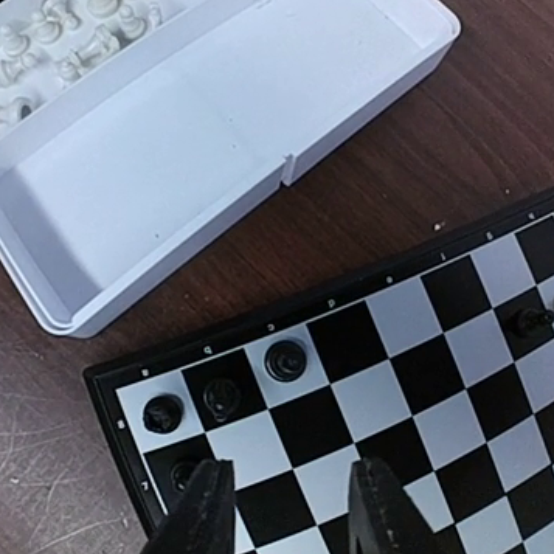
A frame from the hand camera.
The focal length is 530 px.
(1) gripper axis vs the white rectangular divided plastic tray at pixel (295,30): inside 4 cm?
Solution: Nope.
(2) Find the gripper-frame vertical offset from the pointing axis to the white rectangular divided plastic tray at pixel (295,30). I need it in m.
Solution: It's 0.059 m up.
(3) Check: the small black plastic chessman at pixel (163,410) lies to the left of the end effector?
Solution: Yep.
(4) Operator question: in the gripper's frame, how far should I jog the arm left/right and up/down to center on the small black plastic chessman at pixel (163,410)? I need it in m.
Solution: It's 0.057 m left and 0.091 m down in the gripper's frame.
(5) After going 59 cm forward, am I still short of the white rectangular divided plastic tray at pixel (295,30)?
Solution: Nope.
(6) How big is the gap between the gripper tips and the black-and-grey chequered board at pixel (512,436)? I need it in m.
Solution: 0.200 m, roughly.
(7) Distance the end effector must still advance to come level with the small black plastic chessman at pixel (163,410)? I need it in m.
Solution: I'd say 0.106 m.
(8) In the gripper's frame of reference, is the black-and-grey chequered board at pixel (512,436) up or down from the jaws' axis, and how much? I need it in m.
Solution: Go 0.120 m down.
